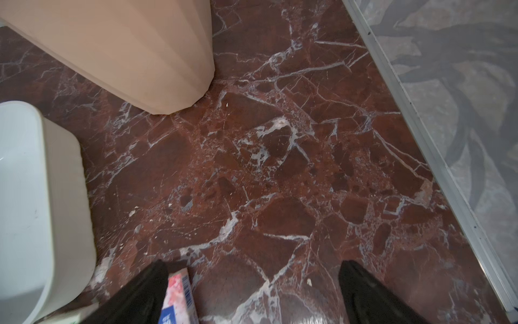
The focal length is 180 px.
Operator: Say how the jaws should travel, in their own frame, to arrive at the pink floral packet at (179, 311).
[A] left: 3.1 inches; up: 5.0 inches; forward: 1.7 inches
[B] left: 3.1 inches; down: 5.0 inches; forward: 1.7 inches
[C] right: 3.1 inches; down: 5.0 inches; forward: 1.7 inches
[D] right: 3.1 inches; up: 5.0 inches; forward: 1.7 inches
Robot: [B]
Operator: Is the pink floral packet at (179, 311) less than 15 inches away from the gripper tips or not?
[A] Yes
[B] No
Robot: [A]
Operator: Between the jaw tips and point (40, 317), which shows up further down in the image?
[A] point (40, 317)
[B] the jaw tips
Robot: [A]
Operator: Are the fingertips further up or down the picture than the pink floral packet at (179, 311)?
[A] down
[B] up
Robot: [B]
